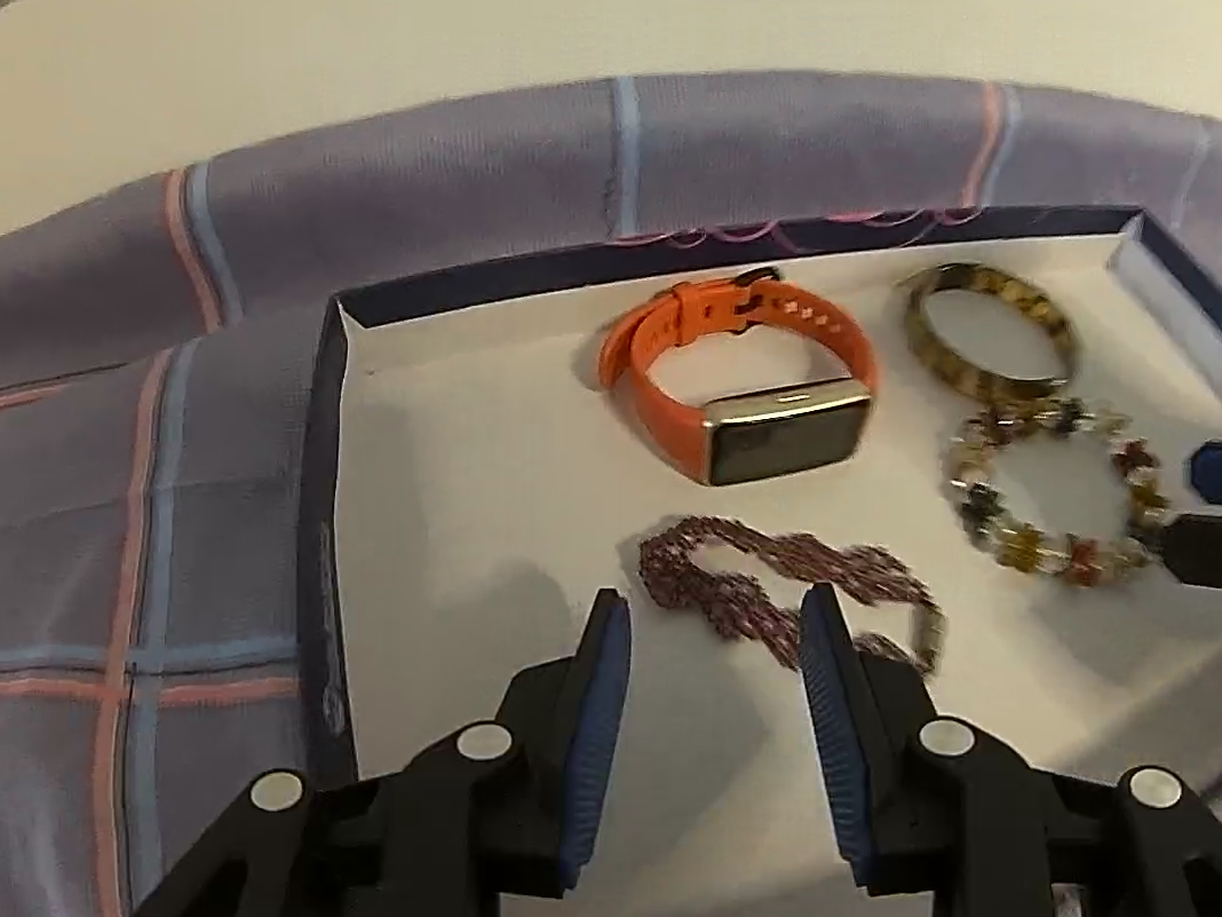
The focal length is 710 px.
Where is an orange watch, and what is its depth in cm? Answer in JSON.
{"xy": [772, 432], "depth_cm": 16.4}
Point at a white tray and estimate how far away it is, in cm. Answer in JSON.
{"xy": [499, 489], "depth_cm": 16.8}
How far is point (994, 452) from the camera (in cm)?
18.7
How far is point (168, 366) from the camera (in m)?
0.177
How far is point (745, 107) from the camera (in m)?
0.247
